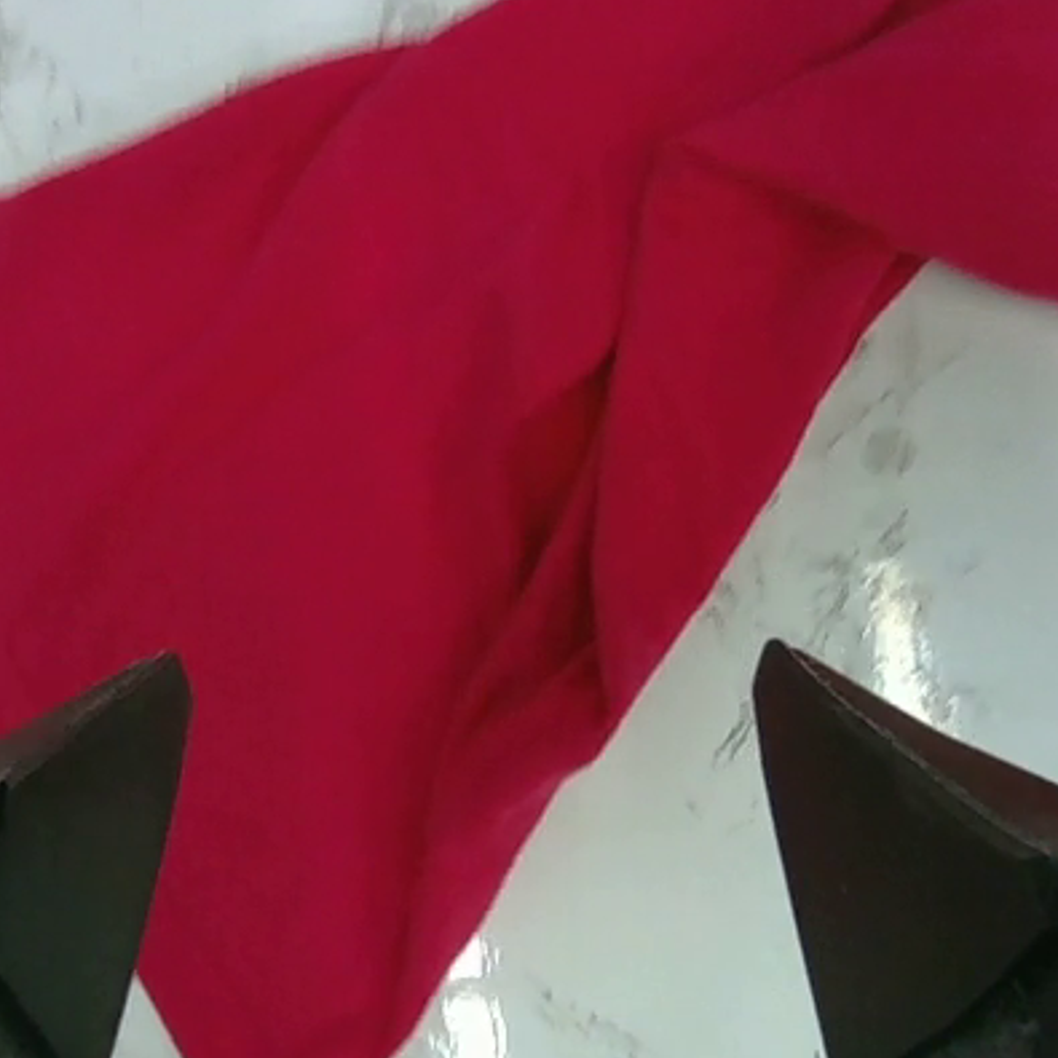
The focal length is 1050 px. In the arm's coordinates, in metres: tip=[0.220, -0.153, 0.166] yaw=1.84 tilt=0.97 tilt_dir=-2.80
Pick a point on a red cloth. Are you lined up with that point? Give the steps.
Red cloth: pixel (387, 392)
Spot straight below the gripper: (523, 661)
Offset right in the image ≈ -0.039 m
Offset up in the image ≈ 0.076 m
Image right, in the arm's axes = (cos(yaw), sin(yaw)) = (cos(1.84), sin(1.84)) = (-0.266, 0.964)
Image up, in the arm's axes = (-sin(yaw), cos(yaw)) = (-0.964, -0.266)
Move = offset right × image right + offset up × image up = -0.039 × (-0.266, 0.964) + 0.076 × (-0.964, -0.266) = (-0.063, -0.058) m
New position = tip + move = (0.220, -0.153) + (-0.063, -0.058) = (0.157, -0.211) m
Distance to move = √((-0.063)² + (-0.058)²) = 0.086 m
Lined up (within 0.02 m)? 0.086 ≥ 0.02, so no
